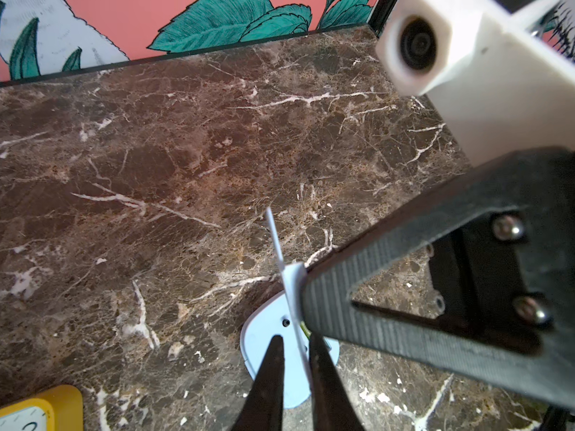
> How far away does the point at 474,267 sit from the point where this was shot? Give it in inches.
3.2 inches
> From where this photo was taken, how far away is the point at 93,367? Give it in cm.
23.9 centimetres
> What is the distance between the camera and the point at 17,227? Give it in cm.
26.4 centimetres
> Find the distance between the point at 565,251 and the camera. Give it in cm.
6.2 centimetres
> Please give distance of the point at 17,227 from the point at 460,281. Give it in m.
0.392 metres
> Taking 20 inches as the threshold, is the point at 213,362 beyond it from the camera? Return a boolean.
false
